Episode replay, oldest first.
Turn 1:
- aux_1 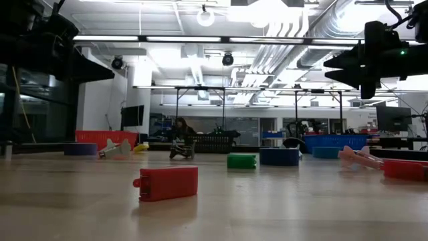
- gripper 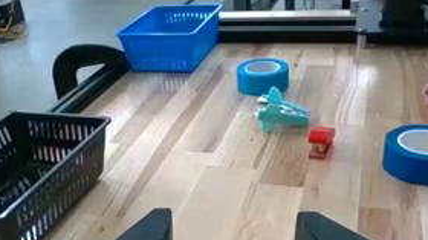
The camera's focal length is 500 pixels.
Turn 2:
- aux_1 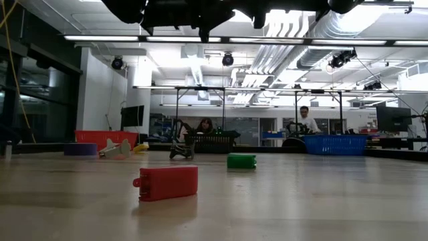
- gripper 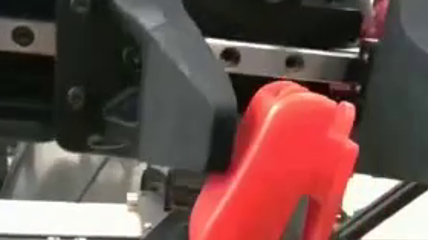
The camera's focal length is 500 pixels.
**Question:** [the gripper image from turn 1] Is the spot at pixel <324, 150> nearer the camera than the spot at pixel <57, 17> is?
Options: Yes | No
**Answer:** Yes

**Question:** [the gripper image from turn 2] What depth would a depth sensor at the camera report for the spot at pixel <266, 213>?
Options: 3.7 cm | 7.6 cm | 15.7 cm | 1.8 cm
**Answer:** 7.6 cm

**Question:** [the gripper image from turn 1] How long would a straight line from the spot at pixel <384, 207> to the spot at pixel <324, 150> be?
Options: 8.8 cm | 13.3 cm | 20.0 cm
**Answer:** 8.8 cm

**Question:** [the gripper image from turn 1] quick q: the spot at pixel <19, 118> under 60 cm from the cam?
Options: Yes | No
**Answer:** Yes

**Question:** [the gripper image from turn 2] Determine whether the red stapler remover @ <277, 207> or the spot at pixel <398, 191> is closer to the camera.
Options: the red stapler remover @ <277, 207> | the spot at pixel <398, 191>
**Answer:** the red stapler remover @ <277, 207>

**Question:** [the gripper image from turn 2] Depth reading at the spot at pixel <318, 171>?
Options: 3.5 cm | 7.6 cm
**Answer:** 7.6 cm

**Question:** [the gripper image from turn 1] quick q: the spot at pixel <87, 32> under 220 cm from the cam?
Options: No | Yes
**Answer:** No

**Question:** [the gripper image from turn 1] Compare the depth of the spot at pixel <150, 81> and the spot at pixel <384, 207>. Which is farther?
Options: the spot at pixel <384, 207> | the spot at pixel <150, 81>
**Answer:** the spot at pixel <150, 81>

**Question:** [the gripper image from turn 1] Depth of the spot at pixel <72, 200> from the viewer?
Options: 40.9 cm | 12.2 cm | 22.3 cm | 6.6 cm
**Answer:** 40.9 cm

